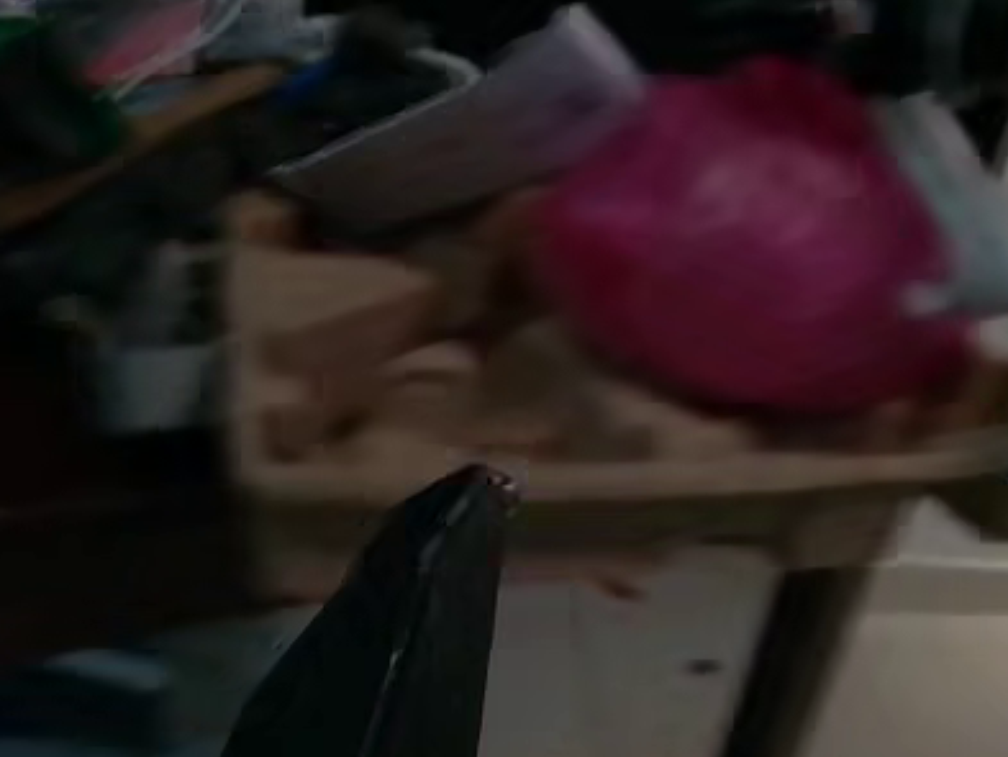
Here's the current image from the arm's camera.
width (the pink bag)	153 mm
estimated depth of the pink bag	395 mm
